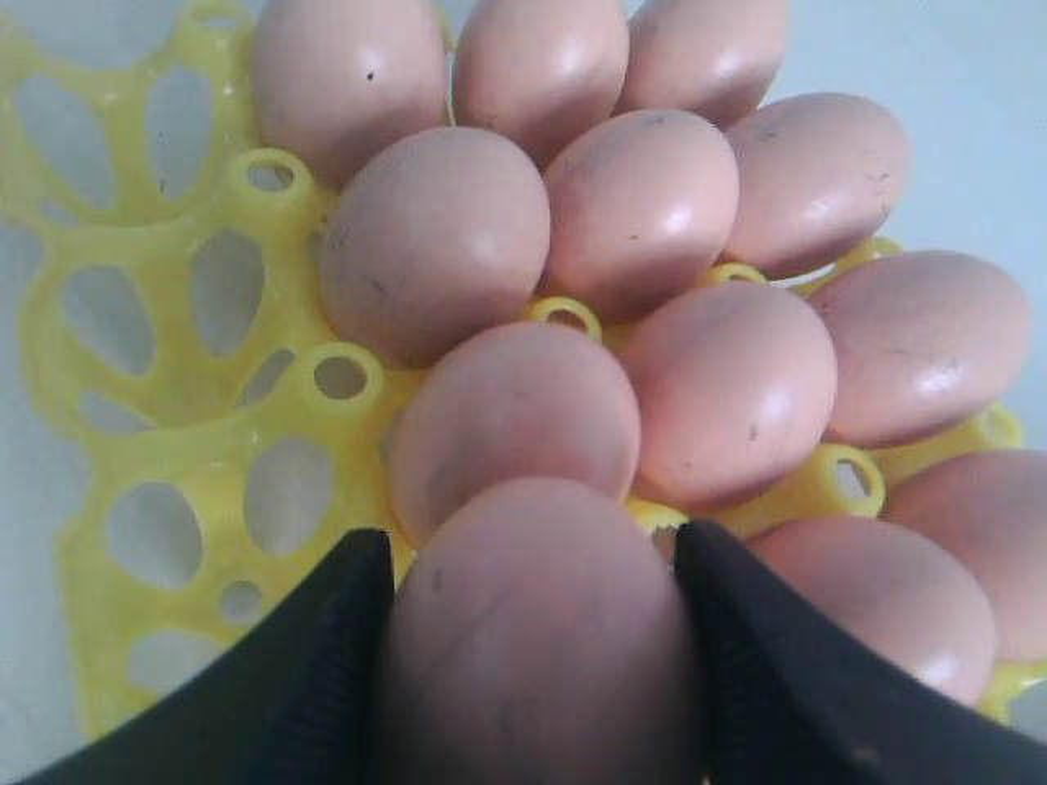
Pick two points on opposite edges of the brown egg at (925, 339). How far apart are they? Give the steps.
True size ≈ 3.9 cm
Edge pixels: (912, 253), (939, 431)
Apparent size = √((939 - 912)² + (431 - 253)²) = 180 px
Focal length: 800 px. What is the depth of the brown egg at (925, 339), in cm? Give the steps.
Distance = focal length · true size / apparent size = 800 · 3.9 / 180 = 17.3 cm
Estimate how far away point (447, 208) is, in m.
0.144
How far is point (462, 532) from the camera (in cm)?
10.3
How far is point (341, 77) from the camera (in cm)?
16.2
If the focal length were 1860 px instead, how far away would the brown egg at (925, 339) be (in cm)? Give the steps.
Distance = focal length · true size / apparent size = 1860 · 3.9 / 180 = 40.3 cm
